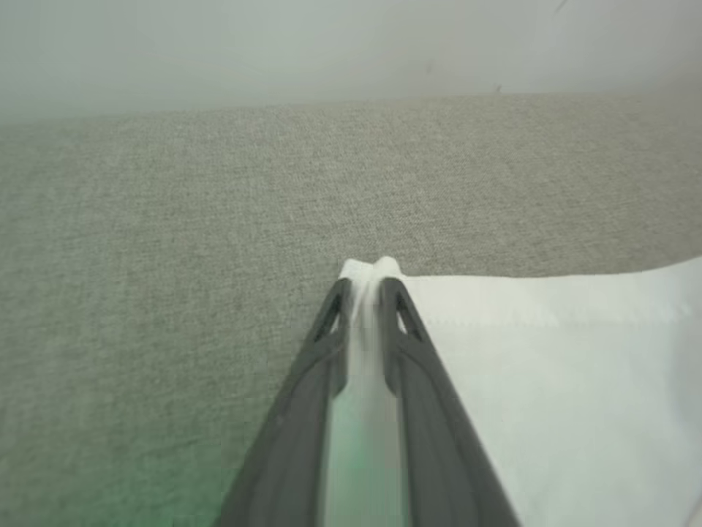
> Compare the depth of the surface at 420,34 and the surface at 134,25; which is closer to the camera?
the surface at 134,25
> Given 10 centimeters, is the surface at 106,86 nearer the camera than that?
nope
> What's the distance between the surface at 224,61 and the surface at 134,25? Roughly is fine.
roughly 6 centimeters
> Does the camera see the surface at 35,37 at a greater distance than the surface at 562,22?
nope
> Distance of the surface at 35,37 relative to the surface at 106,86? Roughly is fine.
roughly 4 centimeters
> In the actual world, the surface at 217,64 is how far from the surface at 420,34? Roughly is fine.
roughly 15 centimeters
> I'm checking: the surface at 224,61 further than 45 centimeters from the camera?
nope
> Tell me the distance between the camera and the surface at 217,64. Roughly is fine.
roughly 24 centimeters
